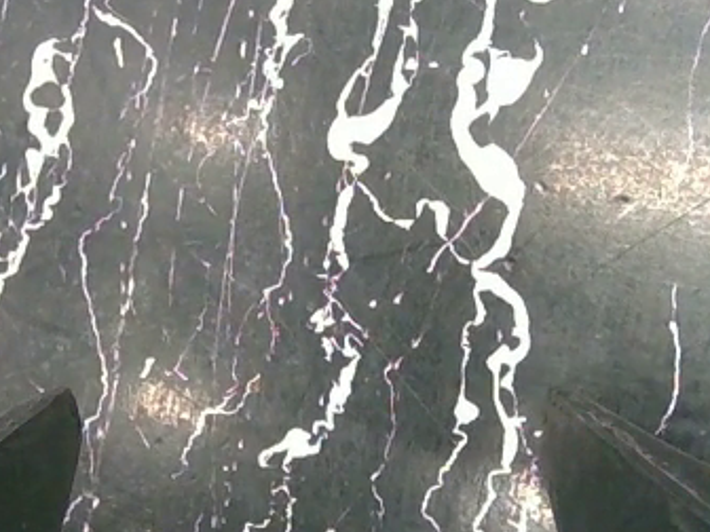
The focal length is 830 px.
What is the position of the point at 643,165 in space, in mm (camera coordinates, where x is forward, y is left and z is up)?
(230, -78, 27)

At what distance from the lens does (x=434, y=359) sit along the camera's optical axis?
24.9cm

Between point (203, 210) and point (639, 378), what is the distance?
149 mm

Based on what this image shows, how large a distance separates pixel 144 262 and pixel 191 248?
0.020 m

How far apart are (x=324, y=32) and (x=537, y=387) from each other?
12.9 cm

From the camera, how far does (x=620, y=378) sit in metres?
0.229

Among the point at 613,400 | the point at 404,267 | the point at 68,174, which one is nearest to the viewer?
the point at 613,400

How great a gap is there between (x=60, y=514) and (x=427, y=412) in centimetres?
13.3

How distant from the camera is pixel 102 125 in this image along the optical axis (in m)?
0.301

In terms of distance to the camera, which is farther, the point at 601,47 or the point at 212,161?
the point at 212,161

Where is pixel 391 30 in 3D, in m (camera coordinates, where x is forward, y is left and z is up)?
(0.260, -0.011, 0.072)

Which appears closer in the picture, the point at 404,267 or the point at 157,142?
the point at 404,267

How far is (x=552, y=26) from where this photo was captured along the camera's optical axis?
0.792ft

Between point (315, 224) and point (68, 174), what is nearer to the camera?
point (315, 224)

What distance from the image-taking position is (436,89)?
9.98 inches

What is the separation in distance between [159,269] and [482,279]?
0.374 ft

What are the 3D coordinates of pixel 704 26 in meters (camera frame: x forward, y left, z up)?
(0.226, -0.093, 0.063)

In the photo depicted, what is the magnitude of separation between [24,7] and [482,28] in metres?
0.181

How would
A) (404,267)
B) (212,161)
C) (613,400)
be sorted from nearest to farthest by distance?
(613,400)
(404,267)
(212,161)

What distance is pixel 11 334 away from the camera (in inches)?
12.29

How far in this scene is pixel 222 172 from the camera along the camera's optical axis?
280mm

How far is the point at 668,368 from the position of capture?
0.225 m

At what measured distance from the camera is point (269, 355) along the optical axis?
270 millimetres
